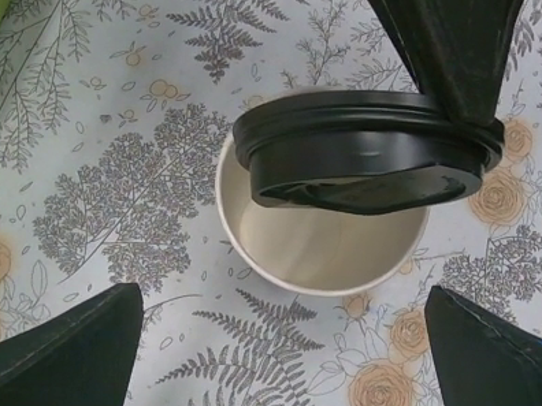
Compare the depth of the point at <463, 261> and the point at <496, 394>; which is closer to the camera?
In this photo, of the point at <463, 261> and the point at <496, 394>, the one closer to the camera is the point at <496, 394>.
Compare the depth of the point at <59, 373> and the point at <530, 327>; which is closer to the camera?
In this photo, of the point at <59, 373> and the point at <530, 327>, the one closer to the camera is the point at <59, 373>.
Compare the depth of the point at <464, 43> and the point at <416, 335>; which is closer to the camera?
In this photo, of the point at <464, 43> and the point at <416, 335>, the one closer to the camera is the point at <464, 43>.
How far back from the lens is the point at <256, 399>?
The camera is separated from the point at <256, 399> by 11.8 inches.
